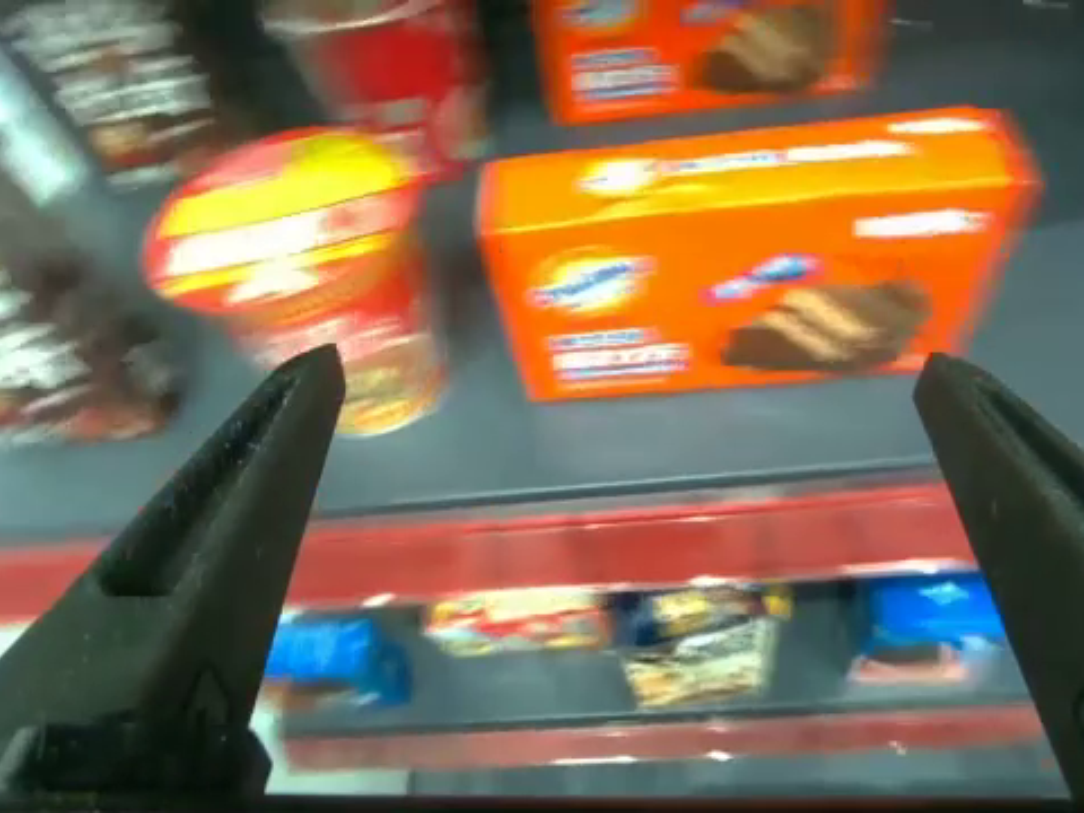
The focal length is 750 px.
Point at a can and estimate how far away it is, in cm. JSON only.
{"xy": [283, 247], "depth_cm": 25.3}
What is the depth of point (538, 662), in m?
0.664
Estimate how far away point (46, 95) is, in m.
0.415
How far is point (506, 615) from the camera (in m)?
0.613
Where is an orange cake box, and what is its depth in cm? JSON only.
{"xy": [775, 256], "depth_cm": 25.9}
